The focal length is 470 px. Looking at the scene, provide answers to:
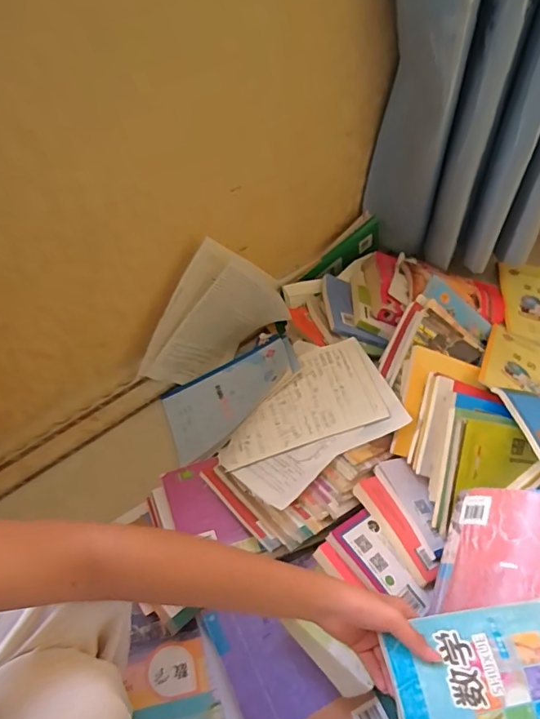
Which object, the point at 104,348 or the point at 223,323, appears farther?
the point at 223,323

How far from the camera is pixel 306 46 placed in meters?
0.66

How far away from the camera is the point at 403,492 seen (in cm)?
64.6

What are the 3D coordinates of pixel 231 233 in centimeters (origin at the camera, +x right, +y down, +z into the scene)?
(-5.9, -19.5, 83.3)

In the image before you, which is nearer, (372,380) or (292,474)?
(292,474)

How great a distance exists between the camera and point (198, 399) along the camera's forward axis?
89.4 centimetres

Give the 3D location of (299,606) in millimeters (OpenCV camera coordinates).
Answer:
(26, 220, 383)

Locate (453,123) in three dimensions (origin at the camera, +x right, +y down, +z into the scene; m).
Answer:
(0.291, -0.356, 0.812)

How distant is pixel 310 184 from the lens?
2.862 feet

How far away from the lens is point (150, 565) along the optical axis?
13.10 inches

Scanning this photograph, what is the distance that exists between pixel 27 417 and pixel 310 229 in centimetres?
58.5

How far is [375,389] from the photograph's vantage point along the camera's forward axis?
72.5 centimetres

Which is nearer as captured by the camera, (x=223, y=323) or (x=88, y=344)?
(x=88, y=344)

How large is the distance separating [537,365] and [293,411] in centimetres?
46.3

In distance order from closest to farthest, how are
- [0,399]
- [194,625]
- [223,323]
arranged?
[194,625]
[0,399]
[223,323]

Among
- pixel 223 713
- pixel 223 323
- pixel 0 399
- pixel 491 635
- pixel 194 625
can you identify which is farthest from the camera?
pixel 223 323

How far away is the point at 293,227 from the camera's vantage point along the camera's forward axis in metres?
0.89

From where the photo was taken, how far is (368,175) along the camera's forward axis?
0.93 m

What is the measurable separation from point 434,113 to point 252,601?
30.28 inches

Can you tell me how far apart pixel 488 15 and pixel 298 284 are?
1.479ft

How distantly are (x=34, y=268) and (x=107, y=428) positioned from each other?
317mm

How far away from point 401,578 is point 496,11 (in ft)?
2.45

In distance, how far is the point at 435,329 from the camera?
77.1 cm
